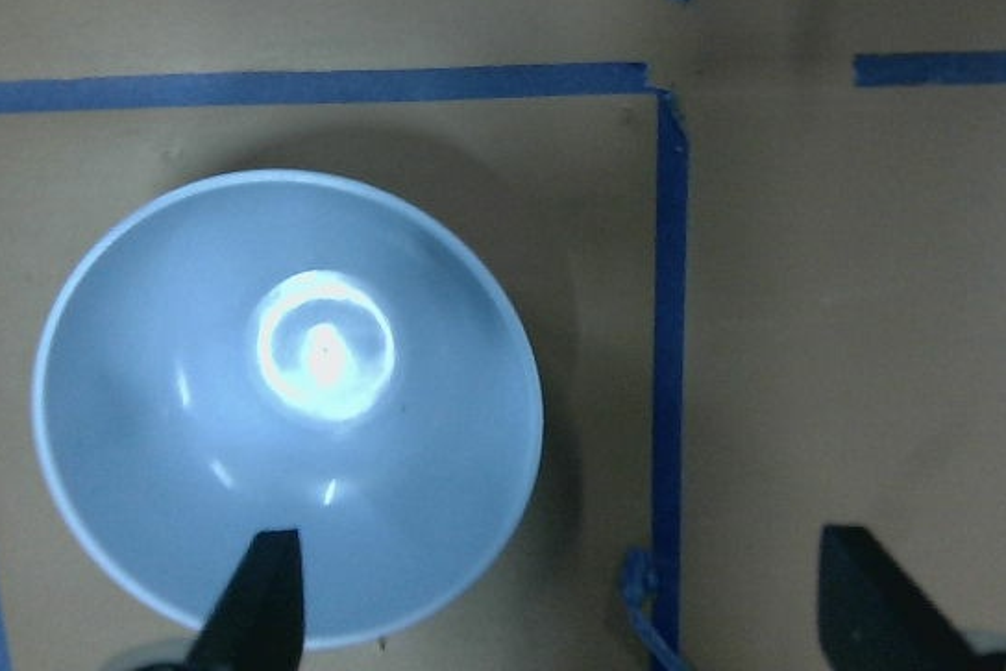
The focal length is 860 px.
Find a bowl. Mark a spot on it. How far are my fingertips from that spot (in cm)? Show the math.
Where the fingertips would meet: pixel (564, 537), depth ≈ 16.0 cm
Bowl: pixel (278, 352), depth ≈ 27.8 cm
Forward = object depth − fingertip depth = 27.8 − 16.0 = 11.8 cm
Right of the fingertips ≈ -8.4 cm
Down from the fingertips ≈ -1.7 cm
Total distance = √(forward² + right² + down²) = √(11.8² + (-8.4)² + (-1.7)²) = 14.6 cm
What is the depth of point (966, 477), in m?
0.292
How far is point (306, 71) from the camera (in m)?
0.260
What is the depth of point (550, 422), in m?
0.287
